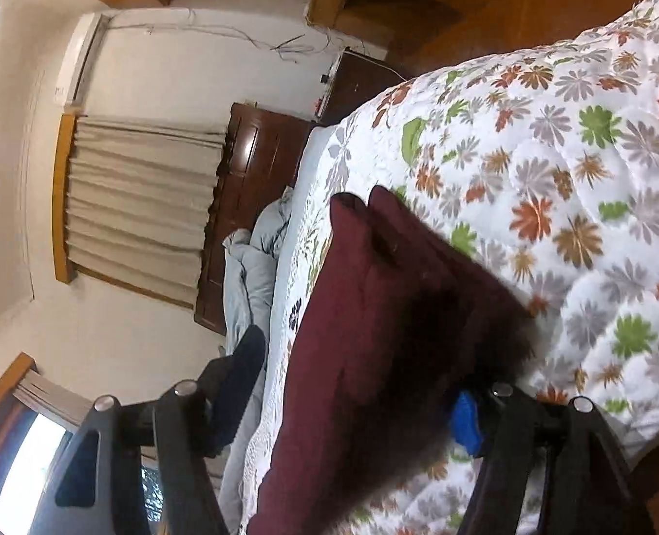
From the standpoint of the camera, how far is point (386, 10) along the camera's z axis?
1.252 m

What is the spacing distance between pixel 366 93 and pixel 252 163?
0.877m

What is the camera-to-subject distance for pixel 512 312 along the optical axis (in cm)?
8.5

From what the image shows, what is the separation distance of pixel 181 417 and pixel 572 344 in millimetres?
114

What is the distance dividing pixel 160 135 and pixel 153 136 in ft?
0.194

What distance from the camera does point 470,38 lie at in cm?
90.6

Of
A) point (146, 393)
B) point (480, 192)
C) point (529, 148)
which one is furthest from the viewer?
point (146, 393)

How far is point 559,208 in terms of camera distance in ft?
0.240

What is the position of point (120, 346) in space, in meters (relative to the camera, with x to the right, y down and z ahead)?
(-1.924, 0.734, 2.180)

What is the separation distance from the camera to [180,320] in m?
2.309

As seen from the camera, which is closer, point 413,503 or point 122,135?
point 413,503

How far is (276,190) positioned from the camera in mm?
1941

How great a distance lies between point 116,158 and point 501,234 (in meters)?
2.489

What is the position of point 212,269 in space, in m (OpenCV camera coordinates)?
(-0.911, 0.017, 2.209)

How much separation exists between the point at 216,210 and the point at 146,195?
1.889 ft

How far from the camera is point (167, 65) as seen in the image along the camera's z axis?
62.14 inches

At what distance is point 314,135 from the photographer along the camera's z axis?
1.484m

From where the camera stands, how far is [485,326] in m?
0.089

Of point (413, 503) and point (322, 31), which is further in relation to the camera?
point (322, 31)

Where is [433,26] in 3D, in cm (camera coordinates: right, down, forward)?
(58.4, -140.1, 123.7)

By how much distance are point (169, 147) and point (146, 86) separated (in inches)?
21.91

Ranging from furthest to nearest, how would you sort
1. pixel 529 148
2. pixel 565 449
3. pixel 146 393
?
pixel 146 393
pixel 529 148
pixel 565 449

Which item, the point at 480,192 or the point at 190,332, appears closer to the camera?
the point at 480,192
